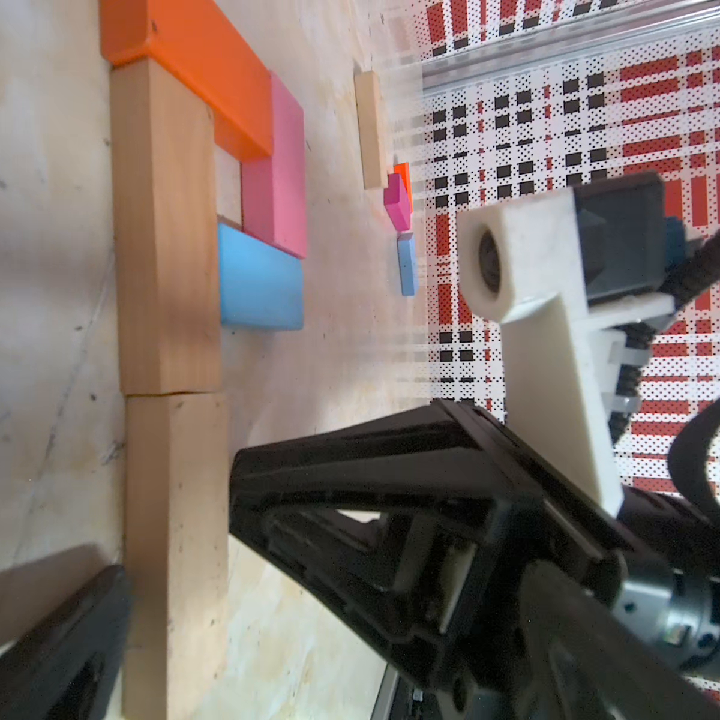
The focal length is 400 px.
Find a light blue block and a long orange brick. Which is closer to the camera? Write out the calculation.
Light blue block: pixel (260, 273), depth ≈ 13.8 cm
Long orange brick: pixel (183, 33), depth ≈ 10.3 cm
Comparison: 10.3 < 13.8
Closer: long orange brick
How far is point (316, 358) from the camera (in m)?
0.220
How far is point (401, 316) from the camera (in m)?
0.466
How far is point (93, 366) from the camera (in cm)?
9.4
